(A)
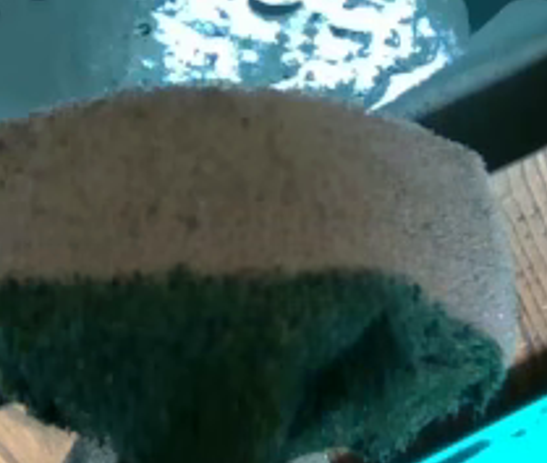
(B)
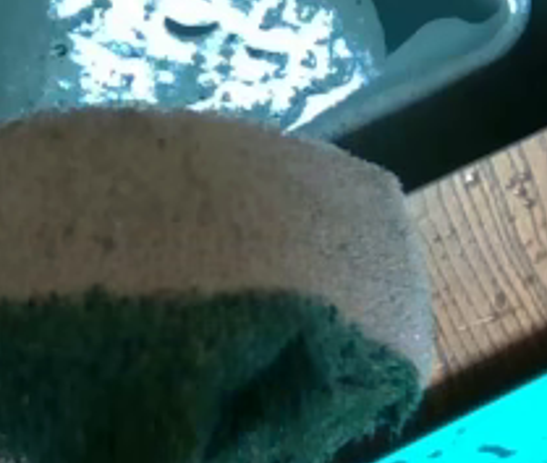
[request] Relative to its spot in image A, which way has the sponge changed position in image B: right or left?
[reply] left
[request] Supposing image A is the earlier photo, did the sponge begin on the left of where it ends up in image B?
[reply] no
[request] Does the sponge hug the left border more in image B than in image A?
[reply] yes
